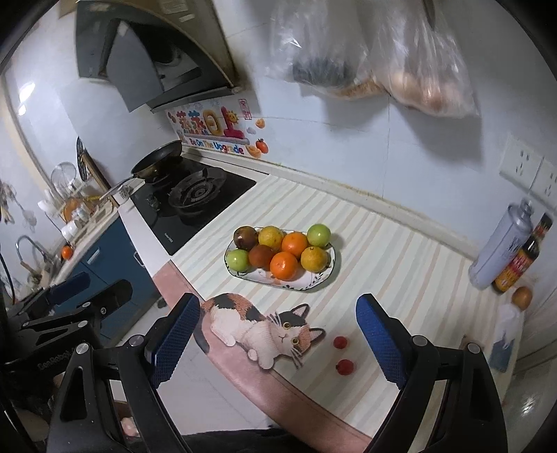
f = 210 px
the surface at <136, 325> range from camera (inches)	53.0
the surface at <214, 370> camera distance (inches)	41.9
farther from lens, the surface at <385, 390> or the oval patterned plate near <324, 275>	oval patterned plate near <324, 275>
